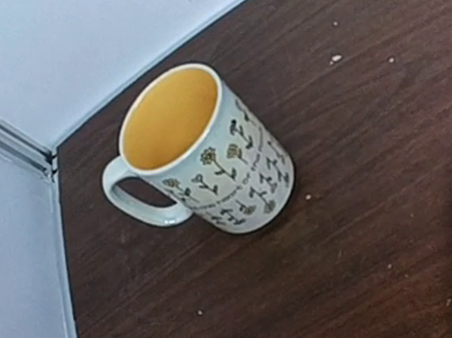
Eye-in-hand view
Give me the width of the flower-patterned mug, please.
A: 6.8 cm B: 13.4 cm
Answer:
B: 13.4 cm
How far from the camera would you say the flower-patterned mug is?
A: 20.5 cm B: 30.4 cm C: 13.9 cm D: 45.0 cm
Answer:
B: 30.4 cm
